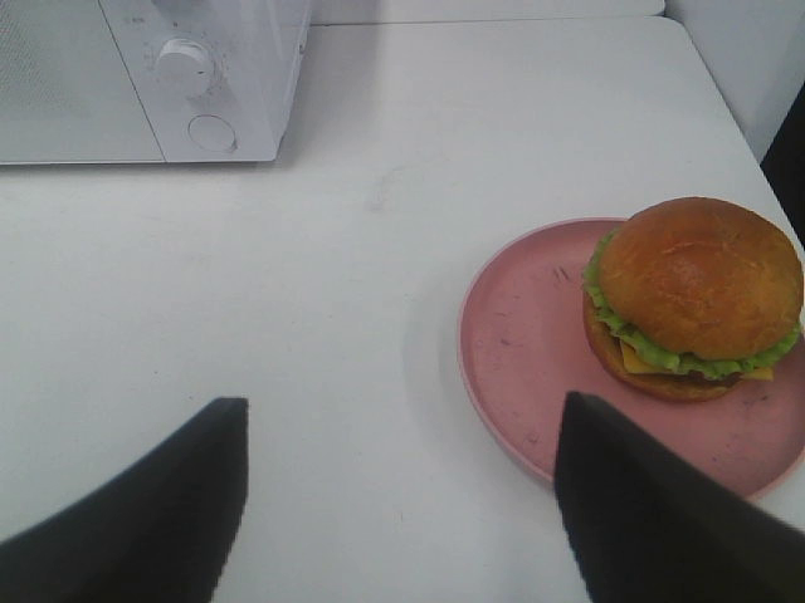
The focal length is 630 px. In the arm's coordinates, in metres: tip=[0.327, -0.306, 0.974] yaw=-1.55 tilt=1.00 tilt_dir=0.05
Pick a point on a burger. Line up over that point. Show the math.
Burger: pixel (694, 295)
Going straight down, the gripper lands: below the picture
Offset right in the picture: about 0.147 m
Offset up in the picture: about 0.135 m
Picture right, in the arm's axes = (cos(yaw), sin(yaw)) = (cos(-1.55), sin(-1.55)) = (0.021, -1.000)
Picture up, in the arm's axes = (-sin(yaw), cos(yaw)) = (1.000, 0.021)
Move = offset right * picture right + offset up * picture up = 0.147 * (0.021, -1.000) + 0.135 * (1.000, 0.021) = (0.138, -0.144) m
Target = tip + move = (0.327, -0.306) + (0.138, -0.144) = (0.465, -0.450) m
Distance to move = sqrt(0.138^2 + (-0.144)^2) = 0.199 m
Lined up before moving (within 0.02 m)? 0.199 >= 0.02, so no
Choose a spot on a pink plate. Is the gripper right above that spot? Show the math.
Pink plate: pixel (528, 341)
Going straight down, the gripper lands: below the picture
Offset right in the picture: about 0.079 m
Offset up in the picture: about 0.163 m
Picture right, in the arm's axes = (cos(yaw), sin(yaw)) = (cos(-1.55), sin(-1.55)) = (0.021, -1.000)
Picture up, in the arm's axes = (-sin(yaw), cos(yaw)) = (1.000, 0.021)
Move = offset right * picture right + offset up * picture up = 0.079 * (0.021, -1.000) + 0.163 * (1.000, 0.021) = (0.165, -0.076) m
Target = tip + move = (0.327, -0.306) + (0.165, -0.076) = (0.492, -0.382) m
Distance to move = sqrt(0.165^2 + (-0.076)^2) = 0.182 m
Lined up (within 0.02 m)? 0.182 >= 0.02, so no
